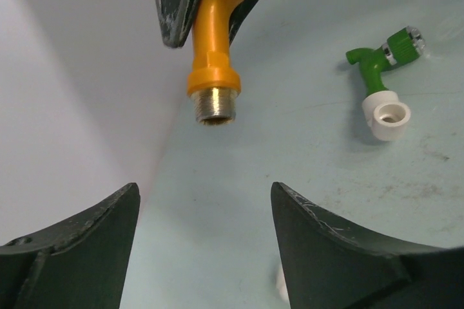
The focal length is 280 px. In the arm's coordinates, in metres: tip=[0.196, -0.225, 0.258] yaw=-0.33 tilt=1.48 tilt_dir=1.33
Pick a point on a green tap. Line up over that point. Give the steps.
Green tap: pixel (402, 48)
Spot straight below the gripper: (385, 254)
Offset right in the picture ≈ 0.100 m
Offset up in the picture ≈ 0.212 m
Picture right, in the arm's axes = (cos(yaw), sin(yaw)) = (cos(-0.33), sin(-0.33)) = (0.946, -0.324)
Picture up, in the arm's axes = (-sin(yaw), cos(yaw)) = (0.324, 0.946)
Move = offset right × picture right + offset up × picture up = 0.100 × (0.946, -0.324) + 0.212 × (0.324, 0.946) = (0.163, 0.168) m
Target = tip + move = (0.196, -0.225) + (0.163, 0.168) = (0.359, -0.057) m
Distance to move = √(0.163² + 0.168²) = 0.234 m
Lined up before the move (within 0.02 m)? 0.234 ≥ 0.02, so no
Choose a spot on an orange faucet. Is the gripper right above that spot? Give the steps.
Orange faucet: pixel (214, 80)
Spot straight below the gripper: (385, 254)
Offset right in the picture ≈ 0.037 m (as if seen from straight overhead; perspective puts the point's pixel left of the landing spot)
Offset up in the picture ≈ 0.033 m
Picture right, in the arm's axes = (cos(yaw), sin(yaw)) = (cos(-0.33), sin(-0.33)) = (0.946, -0.324)
Picture up, in the arm's axes = (-sin(yaw), cos(yaw)) = (0.324, 0.946)
Move = offset right × picture right + offset up × picture up = 0.037 × (0.946, -0.324) + 0.033 × (0.324, 0.946) = (0.046, 0.019) m
Target = tip + move = (0.196, -0.225) + (0.046, 0.019) = (0.242, -0.206) m
Distance to move = √(0.046² + 0.019²) = 0.050 m
Lined up (within 0.02 m)? 0.050 ≥ 0.02, so no
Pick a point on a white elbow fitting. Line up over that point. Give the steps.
White elbow fitting: pixel (387, 112)
Spot straight below the gripper: (385, 254)
Offset right in the picture ≈ 0.060 m
Offset up in the picture ≈ 0.133 m
Picture right, in the arm's axes = (cos(yaw), sin(yaw)) = (cos(-0.33), sin(-0.33)) = (0.946, -0.324)
Picture up, in the arm's axes = (-sin(yaw), cos(yaw)) = (0.324, 0.946)
Move = offset right × picture right + offset up × picture up = 0.060 × (0.946, -0.324) + 0.133 × (0.324, 0.946) = (0.100, 0.106) m
Target = tip + move = (0.196, -0.225) + (0.100, 0.106) = (0.296, -0.119) m
Distance to move = √(0.100² + 0.106²) = 0.146 m
Lined up before the move (within 0.02 m)? 0.146 ≥ 0.02, so no
